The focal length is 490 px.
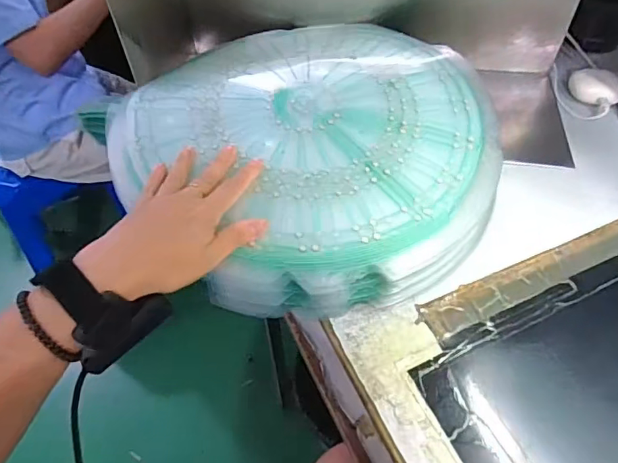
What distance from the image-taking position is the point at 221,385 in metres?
1.207

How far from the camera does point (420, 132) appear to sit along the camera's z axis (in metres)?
0.470

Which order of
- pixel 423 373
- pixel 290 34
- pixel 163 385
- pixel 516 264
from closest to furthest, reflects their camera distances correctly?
pixel 423 373
pixel 516 264
pixel 290 34
pixel 163 385

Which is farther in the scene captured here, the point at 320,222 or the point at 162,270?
the point at 320,222

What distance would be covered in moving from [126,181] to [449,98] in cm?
32.3

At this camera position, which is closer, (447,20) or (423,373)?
(423,373)

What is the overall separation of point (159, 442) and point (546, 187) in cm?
100.1

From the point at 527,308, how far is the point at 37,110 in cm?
96.5

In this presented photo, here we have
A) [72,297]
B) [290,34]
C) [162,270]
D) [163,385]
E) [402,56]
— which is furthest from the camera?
[163,385]

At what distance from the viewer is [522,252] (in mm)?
465

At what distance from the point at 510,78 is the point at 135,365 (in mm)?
975

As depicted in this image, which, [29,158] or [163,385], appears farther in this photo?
[163,385]

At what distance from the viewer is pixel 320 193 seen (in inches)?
16.82

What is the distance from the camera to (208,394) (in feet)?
3.923

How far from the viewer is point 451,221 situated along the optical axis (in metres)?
0.420

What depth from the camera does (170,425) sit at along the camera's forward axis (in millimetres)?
1154

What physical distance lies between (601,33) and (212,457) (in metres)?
1.111

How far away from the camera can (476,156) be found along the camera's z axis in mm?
459

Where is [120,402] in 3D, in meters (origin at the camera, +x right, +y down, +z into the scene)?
(-0.423, 0.383, 1.120)

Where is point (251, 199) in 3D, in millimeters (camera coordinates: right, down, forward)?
(-49, -27, 418)

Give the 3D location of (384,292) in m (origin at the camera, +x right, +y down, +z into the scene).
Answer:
(0.061, 0.049, 0.405)

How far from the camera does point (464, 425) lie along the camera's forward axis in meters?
0.365

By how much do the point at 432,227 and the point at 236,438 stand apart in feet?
3.113
